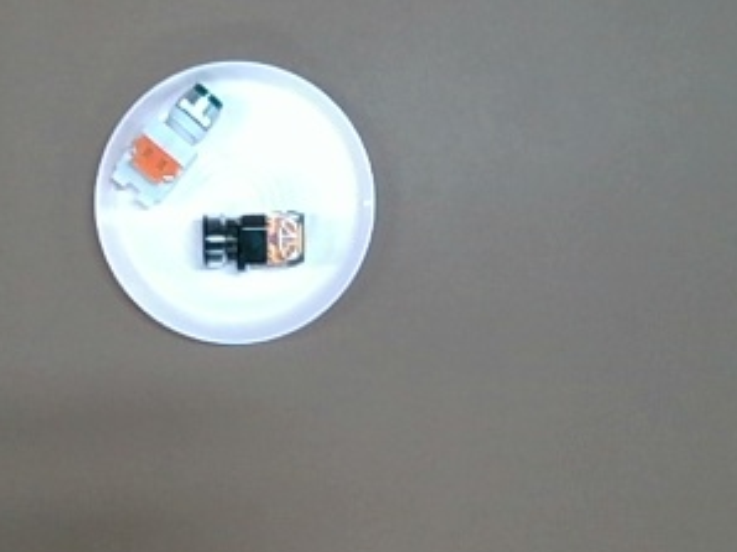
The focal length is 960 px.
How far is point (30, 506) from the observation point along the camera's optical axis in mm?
632

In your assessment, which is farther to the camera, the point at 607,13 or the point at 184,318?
the point at 607,13

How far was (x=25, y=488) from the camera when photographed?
631 millimetres

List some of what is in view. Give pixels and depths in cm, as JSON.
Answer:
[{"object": "white plate", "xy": [238, 310], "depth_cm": 64.2}]

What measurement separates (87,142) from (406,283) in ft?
0.772

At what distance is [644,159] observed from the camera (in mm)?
684

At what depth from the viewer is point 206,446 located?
0.648 metres

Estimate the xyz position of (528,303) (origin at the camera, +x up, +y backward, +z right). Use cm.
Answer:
(-2.0, -67.6, 10.6)

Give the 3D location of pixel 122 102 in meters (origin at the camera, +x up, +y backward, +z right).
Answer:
(0.116, -0.633, -0.165)

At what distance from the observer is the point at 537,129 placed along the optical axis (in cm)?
67.3

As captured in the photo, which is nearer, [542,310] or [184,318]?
[184,318]

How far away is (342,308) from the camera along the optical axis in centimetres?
65.8

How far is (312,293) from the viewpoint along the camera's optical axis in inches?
25.48

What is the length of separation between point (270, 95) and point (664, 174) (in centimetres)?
26.9

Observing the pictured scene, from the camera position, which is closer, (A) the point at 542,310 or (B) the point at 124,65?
(B) the point at 124,65

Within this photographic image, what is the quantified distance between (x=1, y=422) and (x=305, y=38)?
1.088 ft

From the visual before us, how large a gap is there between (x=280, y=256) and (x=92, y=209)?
0.131m

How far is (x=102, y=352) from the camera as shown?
636 mm
